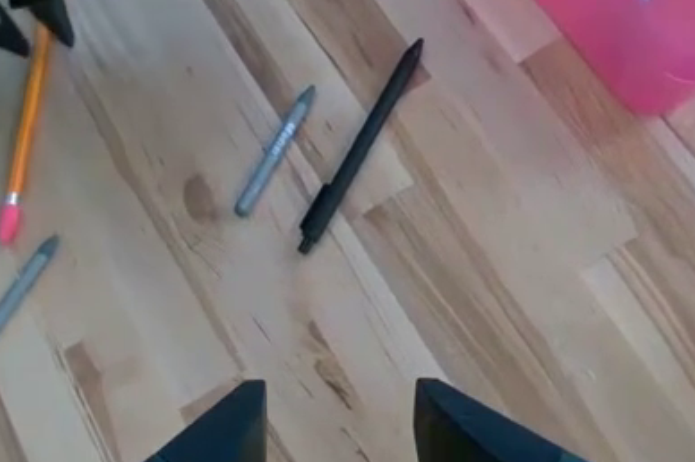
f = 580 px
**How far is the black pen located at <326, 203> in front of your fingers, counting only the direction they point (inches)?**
~9.0 in.

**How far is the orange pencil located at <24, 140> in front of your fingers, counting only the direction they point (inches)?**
~10.9 in.

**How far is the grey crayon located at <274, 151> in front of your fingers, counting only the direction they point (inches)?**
~9.9 in.

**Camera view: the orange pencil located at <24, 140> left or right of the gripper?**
Left.

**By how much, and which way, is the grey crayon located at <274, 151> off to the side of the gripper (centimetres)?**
2.2 cm left.

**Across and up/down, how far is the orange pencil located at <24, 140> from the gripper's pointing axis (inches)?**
7.1 in left, then 1.0 in up.

